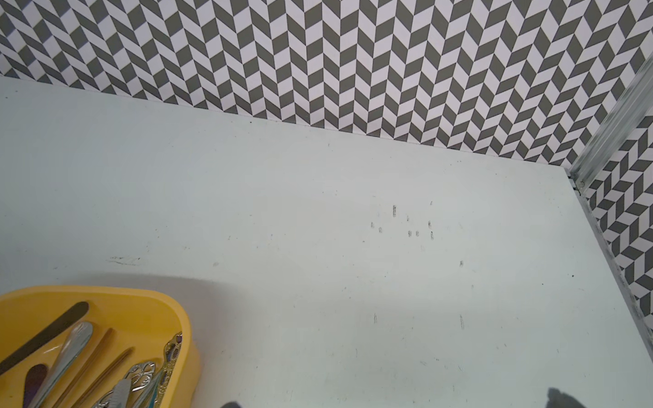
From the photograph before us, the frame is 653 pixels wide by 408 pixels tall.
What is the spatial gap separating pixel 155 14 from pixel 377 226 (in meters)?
0.42

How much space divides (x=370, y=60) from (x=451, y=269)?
1.032ft

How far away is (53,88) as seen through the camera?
59.6cm

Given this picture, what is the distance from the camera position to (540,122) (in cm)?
48.5

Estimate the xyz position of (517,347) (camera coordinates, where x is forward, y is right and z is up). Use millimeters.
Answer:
(303, 214, -150)

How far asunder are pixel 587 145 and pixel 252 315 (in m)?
0.60

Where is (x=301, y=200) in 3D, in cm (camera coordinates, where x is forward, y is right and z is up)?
(44.5, -3.1, 0.3)

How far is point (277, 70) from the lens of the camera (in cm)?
51.8

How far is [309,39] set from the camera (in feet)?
1.58

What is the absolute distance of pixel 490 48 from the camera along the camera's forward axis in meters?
0.43

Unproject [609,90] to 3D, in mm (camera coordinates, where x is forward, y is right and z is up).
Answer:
(433, 442, 169)

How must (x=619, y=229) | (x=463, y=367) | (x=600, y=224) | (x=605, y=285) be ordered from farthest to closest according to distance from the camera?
(x=600, y=224)
(x=619, y=229)
(x=605, y=285)
(x=463, y=367)

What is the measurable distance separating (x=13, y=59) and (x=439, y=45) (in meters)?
0.66

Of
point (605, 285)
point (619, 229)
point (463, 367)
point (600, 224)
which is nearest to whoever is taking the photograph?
point (463, 367)

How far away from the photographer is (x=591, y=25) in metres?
0.39

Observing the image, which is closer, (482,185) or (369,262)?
(369,262)

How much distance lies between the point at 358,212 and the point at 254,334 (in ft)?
0.66

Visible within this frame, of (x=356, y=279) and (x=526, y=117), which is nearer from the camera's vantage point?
(x=356, y=279)

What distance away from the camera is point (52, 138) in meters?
0.51

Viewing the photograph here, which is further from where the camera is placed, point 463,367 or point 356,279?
point 356,279

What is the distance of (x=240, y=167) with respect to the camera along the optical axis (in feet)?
1.60

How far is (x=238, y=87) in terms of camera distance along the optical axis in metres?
0.55

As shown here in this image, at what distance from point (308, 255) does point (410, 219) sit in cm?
15.5
